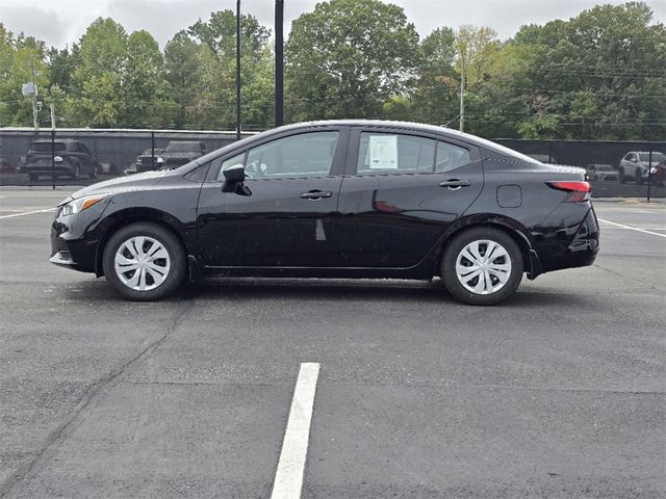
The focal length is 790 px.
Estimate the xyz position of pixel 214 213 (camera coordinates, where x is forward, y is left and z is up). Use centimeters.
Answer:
(679, 101, 31)

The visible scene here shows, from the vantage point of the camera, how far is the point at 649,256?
11.0 m

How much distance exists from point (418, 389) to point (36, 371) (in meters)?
2.29

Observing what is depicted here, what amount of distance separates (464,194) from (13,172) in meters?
22.1

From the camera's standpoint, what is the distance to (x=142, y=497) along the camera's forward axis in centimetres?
314

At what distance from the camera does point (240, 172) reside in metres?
6.68

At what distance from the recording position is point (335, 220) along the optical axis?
6.82 metres

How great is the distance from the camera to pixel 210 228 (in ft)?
22.3

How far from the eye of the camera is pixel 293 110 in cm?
7050

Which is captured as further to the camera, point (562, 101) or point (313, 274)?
point (562, 101)

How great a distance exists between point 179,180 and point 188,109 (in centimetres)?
7117

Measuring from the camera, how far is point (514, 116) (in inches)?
2886

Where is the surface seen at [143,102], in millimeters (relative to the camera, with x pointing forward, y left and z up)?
(71625, 17142, 13291)

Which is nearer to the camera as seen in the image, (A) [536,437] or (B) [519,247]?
(A) [536,437]

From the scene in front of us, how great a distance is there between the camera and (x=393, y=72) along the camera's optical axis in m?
71.1

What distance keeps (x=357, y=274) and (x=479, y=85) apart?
72.3 metres

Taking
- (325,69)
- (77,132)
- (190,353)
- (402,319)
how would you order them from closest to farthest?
(190,353)
(402,319)
(77,132)
(325,69)

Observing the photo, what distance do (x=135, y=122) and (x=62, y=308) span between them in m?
69.3

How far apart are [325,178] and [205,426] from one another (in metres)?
3.37

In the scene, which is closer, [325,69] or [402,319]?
[402,319]

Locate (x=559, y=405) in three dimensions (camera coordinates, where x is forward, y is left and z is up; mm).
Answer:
(4301, -1227, -849)

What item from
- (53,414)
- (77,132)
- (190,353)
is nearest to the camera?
(53,414)

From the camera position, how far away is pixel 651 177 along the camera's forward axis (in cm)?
2538
